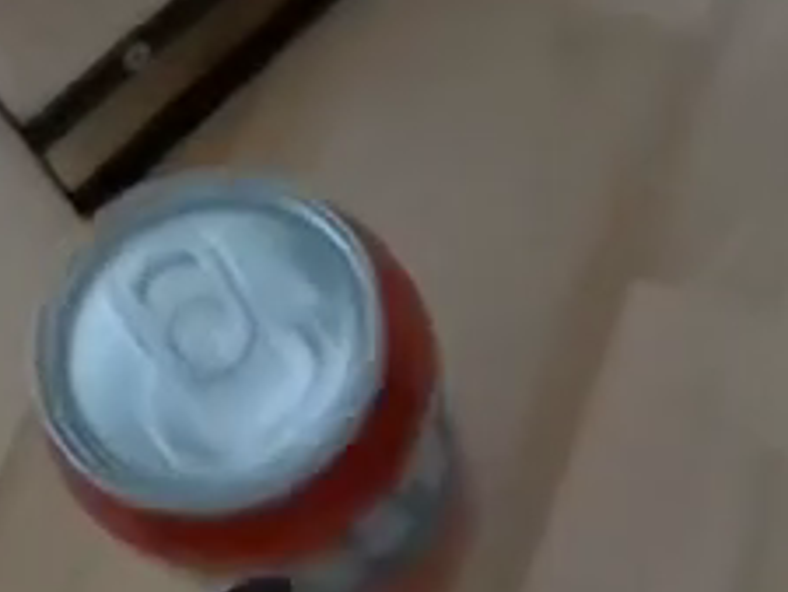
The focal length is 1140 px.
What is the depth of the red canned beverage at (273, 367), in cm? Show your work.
Physical span ≈ 6.0 cm
Endpoints: (204, 569), (328, 208)
Apparent span = √((328 - 204)² + (569 - 208)²) = 382 px
Distance = focal length · physical span / apparent span = 1140 · 6.0 / 382 = 17.9 cm
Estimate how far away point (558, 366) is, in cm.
29.9
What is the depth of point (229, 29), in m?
0.296
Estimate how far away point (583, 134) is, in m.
0.319
